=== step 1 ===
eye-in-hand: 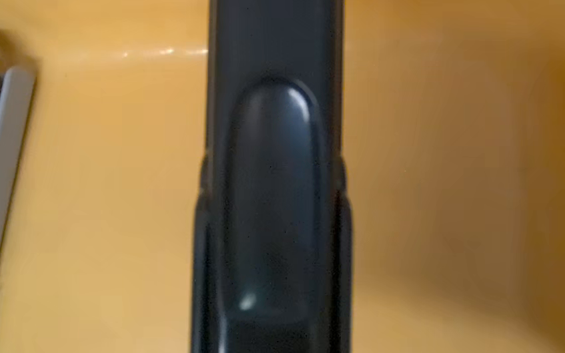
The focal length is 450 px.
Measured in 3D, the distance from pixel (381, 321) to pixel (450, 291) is 27 mm.
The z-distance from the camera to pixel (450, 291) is 166 mm.
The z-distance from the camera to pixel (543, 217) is 163 mm.
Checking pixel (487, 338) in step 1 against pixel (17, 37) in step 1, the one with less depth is pixel (487, 338) in step 1.
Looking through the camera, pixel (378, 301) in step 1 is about 171 mm away.
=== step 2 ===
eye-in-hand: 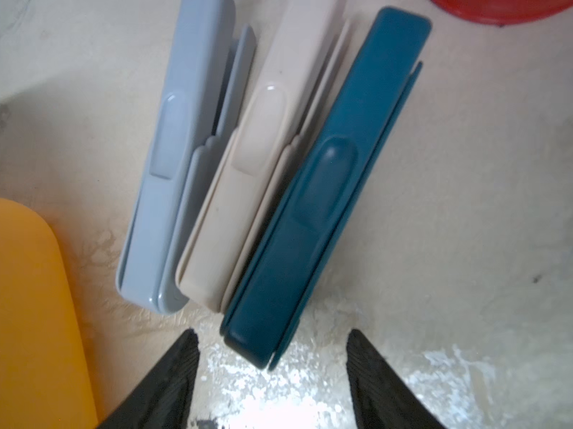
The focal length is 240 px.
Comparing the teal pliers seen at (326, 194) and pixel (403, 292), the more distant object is pixel (403, 292).
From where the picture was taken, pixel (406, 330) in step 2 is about 115 mm away.
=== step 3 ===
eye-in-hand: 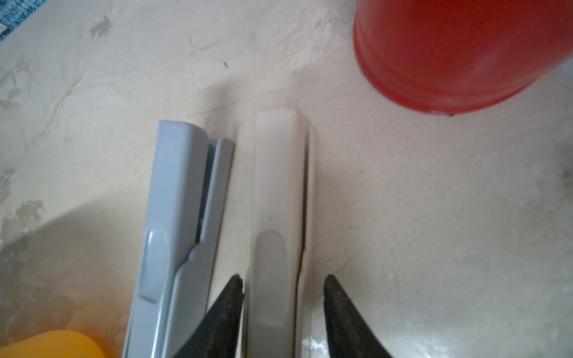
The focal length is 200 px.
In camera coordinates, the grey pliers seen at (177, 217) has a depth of 97 mm.
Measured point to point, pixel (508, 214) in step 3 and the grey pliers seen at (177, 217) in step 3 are 153 mm apart.
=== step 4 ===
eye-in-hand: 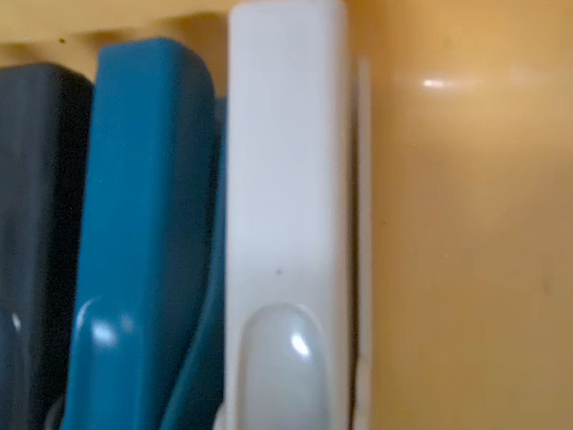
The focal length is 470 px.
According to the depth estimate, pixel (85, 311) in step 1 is 193 mm from the camera.
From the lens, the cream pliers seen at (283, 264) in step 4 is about 78 mm away.
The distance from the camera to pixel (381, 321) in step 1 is 170 mm.
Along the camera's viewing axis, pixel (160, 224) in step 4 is 90 mm out.
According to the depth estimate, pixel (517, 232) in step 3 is 89 mm from the camera.
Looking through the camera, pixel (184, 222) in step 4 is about 94 mm away.
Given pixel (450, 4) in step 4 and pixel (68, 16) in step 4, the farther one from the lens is pixel (68, 16) in step 4.
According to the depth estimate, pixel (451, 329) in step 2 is 113 mm from the camera.
